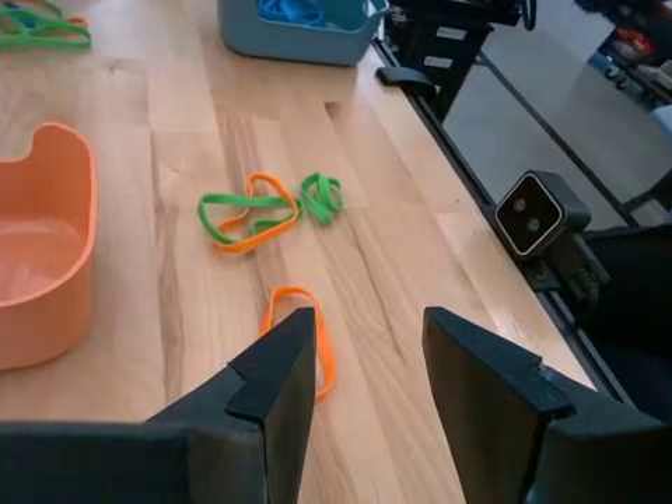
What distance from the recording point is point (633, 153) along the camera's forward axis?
2.484 m

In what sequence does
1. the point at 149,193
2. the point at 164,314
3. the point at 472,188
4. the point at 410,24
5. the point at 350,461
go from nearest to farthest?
the point at 350,461 → the point at 164,314 → the point at 149,193 → the point at 472,188 → the point at 410,24

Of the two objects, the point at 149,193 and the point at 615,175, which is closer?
the point at 149,193

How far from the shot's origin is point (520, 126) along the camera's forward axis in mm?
2353

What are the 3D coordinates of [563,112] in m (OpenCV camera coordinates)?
(1.299, -0.796, 2.605)

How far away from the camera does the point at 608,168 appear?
2295 mm

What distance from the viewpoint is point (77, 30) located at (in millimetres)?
358

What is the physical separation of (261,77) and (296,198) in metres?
0.158

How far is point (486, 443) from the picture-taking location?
0.074m

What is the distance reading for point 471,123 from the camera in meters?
2.222

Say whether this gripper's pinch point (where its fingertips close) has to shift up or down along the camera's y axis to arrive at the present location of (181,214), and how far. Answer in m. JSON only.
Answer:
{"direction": "up", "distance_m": 0.042}

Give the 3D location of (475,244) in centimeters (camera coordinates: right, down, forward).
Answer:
(9.7, -0.5, 31.9)

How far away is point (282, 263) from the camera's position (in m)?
0.262

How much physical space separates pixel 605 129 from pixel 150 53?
2850 millimetres

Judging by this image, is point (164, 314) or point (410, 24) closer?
point (164, 314)

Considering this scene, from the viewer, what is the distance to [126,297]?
0.728 feet

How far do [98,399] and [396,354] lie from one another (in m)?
0.143

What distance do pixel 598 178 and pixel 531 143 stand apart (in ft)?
1.172

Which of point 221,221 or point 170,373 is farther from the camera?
point 221,221

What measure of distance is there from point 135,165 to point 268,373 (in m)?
0.252

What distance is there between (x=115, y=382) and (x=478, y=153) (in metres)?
2.064

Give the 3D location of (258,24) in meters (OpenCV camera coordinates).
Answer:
(-0.066, -0.192, 0.382)

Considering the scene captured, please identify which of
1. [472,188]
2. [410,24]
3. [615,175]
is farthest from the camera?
[615,175]

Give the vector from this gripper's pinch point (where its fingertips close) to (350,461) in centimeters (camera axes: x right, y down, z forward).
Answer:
(-0.2, 7.2, 8.8)

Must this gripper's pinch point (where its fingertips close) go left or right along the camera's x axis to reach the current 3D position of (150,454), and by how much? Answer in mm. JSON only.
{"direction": "left", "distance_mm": 22}

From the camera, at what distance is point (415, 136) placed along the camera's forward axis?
39.3 cm

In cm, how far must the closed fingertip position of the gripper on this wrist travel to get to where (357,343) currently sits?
13.3
